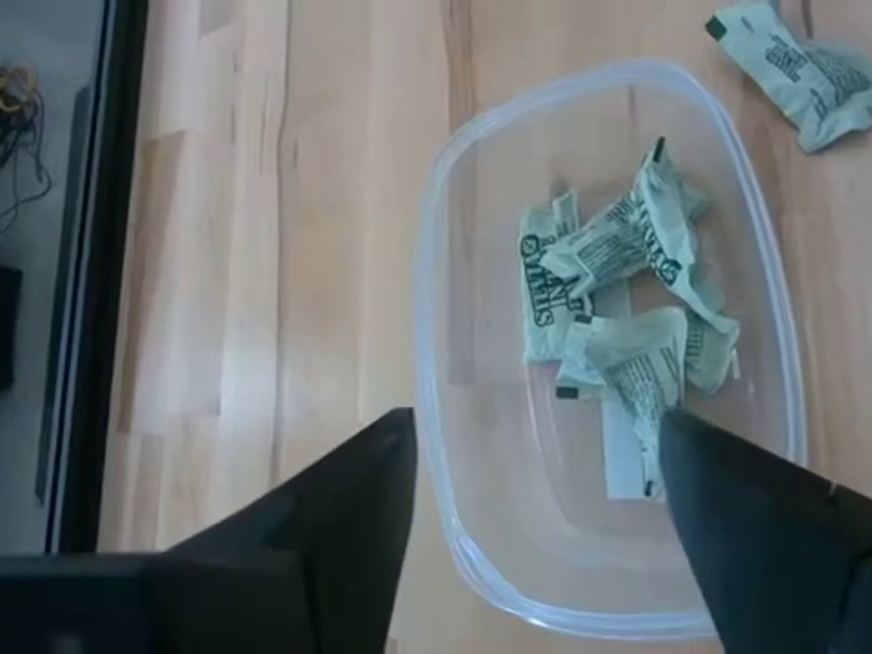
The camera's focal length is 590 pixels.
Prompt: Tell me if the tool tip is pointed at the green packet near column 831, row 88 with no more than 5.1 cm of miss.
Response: no

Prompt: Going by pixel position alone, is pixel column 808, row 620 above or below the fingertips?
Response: below

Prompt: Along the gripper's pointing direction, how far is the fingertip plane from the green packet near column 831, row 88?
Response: 83 mm

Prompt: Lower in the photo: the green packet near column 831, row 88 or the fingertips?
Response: the fingertips

